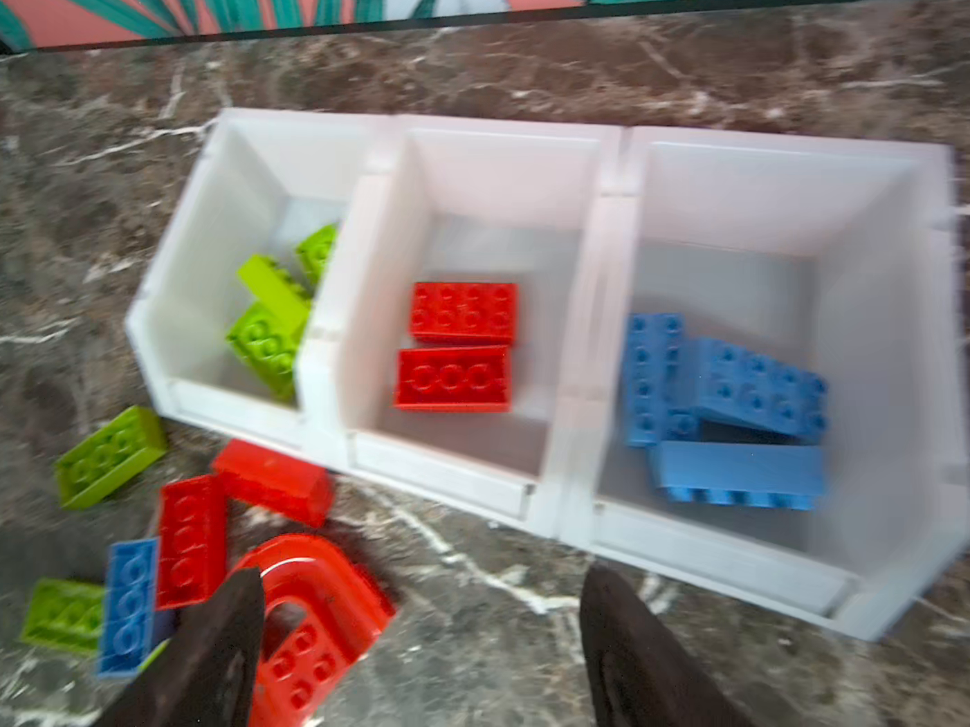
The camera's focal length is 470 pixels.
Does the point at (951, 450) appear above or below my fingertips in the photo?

above

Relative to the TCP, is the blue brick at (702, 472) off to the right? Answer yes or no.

yes

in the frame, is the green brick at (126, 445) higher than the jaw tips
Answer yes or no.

yes

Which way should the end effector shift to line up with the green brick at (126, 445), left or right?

left

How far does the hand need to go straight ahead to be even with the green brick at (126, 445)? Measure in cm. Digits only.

18.3

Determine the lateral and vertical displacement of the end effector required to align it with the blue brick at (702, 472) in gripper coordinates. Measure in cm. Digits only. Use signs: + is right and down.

12.8, 5.9

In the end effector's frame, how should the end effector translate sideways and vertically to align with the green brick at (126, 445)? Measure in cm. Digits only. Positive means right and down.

-19.0, 11.8

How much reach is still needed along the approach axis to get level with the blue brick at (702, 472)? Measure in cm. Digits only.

9.4

